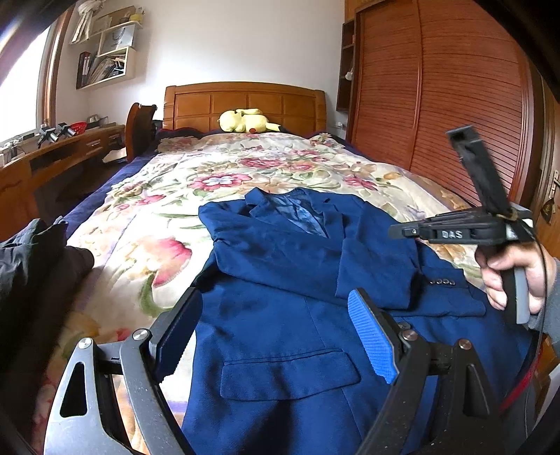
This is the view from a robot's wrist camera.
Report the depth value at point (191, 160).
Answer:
35.6 in
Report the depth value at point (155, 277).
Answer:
10.8 in
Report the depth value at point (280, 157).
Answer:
40.6 in
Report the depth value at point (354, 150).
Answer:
52.1 in
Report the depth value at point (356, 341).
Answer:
7.8 in
